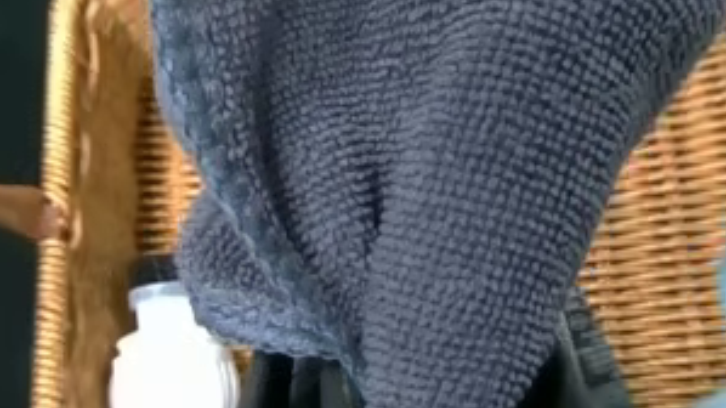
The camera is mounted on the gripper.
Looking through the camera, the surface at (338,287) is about 9.6 cm away.
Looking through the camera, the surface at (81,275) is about 25.0 cm away.
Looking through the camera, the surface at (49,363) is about 22.8 cm away.
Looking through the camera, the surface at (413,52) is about 9.3 cm away.
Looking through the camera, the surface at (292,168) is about 9.5 cm away.
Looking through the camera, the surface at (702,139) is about 30.3 cm away.
